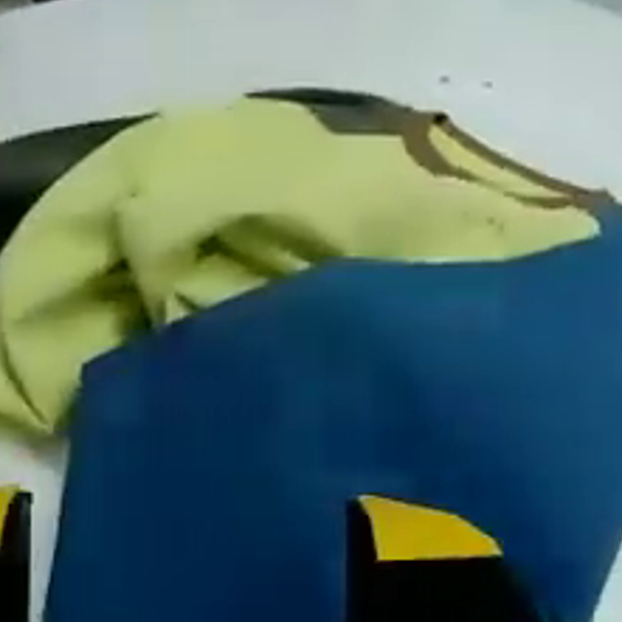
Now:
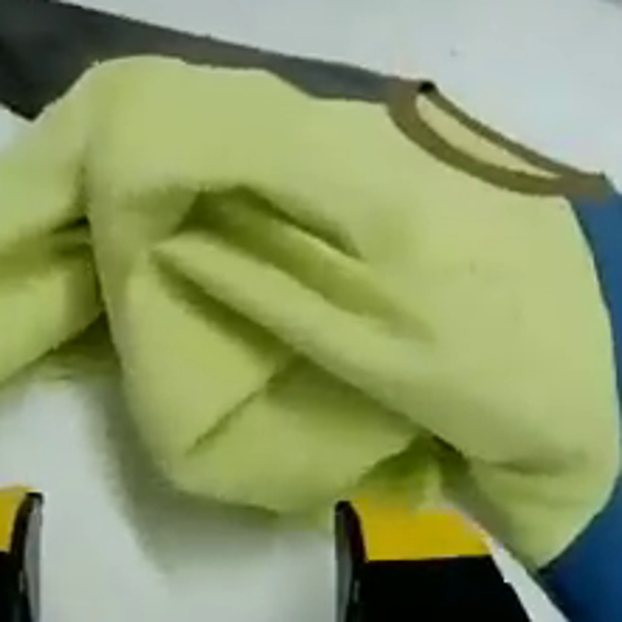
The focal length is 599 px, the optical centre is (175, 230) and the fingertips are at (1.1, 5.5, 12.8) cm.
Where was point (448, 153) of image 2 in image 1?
[459, 179]
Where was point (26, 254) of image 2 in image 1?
[80, 296]
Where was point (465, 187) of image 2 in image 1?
[474, 211]
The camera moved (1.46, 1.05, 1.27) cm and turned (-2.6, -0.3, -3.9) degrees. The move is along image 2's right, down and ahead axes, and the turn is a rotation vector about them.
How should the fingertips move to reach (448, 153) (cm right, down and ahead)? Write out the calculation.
In image 1: (459, 179)
Lens distortion: too large to triangulate
Depth ≈ 27.6 cm
Right of the camera ≈ 13.6 cm
Down from the camera ≈ -3.8 cm
From the fingertips = (right, down, depth) − fingertips = (13.6, -3.8, 27.6) − (1.1, 5.5, 12.8) = (12.5, -9.3, 14.8) cm
Between the fingers? no
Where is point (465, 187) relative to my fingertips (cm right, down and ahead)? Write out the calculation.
In image 1: (474, 211)
Lens distortion: too large to triangulate
Depth ≈ 25.1 cm
Right of the camera ≈ 13.3 cm
Down from the camera ≈ -2.0 cm
From the fingertips = (right, down, depth) − fingertips = (13.3, -2.0, 25.1) − (1.1, 5.5, 12.8) = (12.2, -7.5, 12.3) cm
Between the fingers? no
